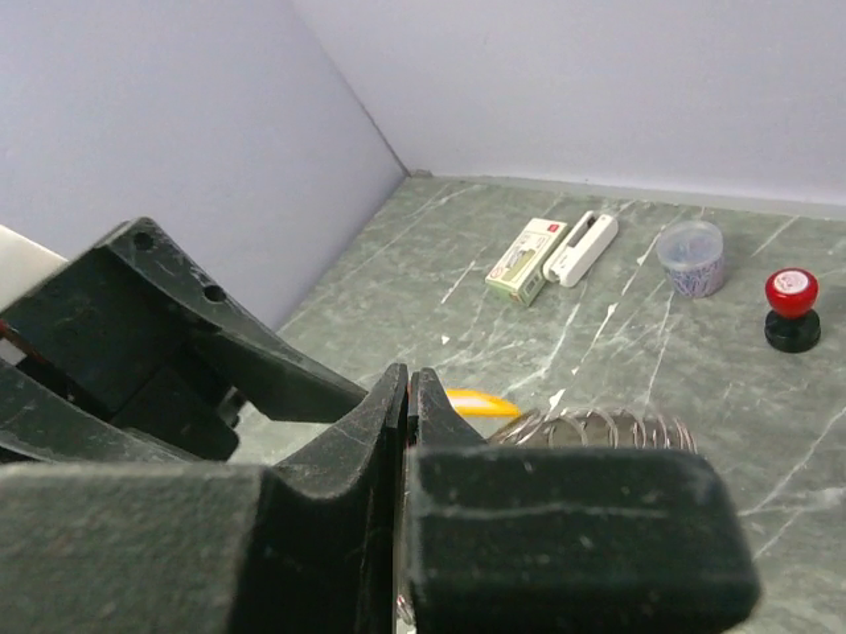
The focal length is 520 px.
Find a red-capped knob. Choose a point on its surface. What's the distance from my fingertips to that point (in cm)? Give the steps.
Where the fingertips would meet: pixel (422, 372), depth ≈ 14.9 cm
Red-capped knob: pixel (791, 287), depth ≈ 41.0 cm
Forward = object depth - fingertip depth = 41.0 - 14.9 = 26.1 cm
Right of the fingertips ≈ 28.9 cm
Down from the fingertips ≈ -3.8 cm
Total distance = √(forward² + right² + down²) = √(26.1² + 28.9² + (-3.8)²) = 39.1 cm
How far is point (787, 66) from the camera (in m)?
0.454
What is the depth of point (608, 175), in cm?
69.9
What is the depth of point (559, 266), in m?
0.611
